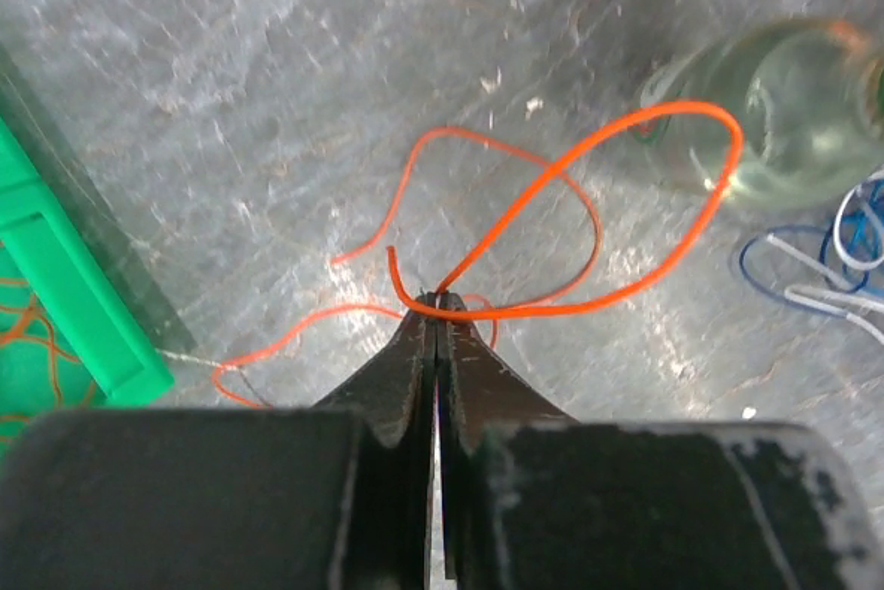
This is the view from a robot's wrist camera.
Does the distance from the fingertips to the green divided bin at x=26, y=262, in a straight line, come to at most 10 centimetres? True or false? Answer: false
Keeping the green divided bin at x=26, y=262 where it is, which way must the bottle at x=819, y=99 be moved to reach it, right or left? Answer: left
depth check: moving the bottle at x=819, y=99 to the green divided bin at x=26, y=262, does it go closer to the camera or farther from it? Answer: farther
